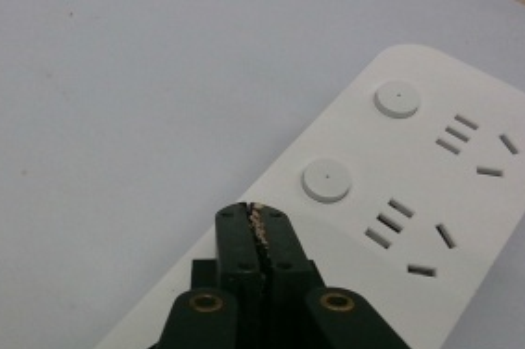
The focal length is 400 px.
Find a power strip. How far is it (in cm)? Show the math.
Pixel: (405, 180)
Edges: (327, 109), (502, 246)
Size in pixels = √((502 - 327)² + (246 - 109)²) = 222 px
Physical size ≈ 6.8 cm
Distance from the camera = focal length · physical size / size in pixels = 400 · 6.8 / 222 = 12.3 cm
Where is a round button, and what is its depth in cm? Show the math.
Pixel: (397, 99)
Edges: (375, 100), (418, 100)
Size in pixels = 418 - 375 = 43 px
Physical size ≈ 1.5 cm
Distance from the camera = focal length · physical size / size in pixels = 400 · 1.5 / 43 = 14.0 cm
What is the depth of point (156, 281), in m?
0.14
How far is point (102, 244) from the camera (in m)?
0.15
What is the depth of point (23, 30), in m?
0.21
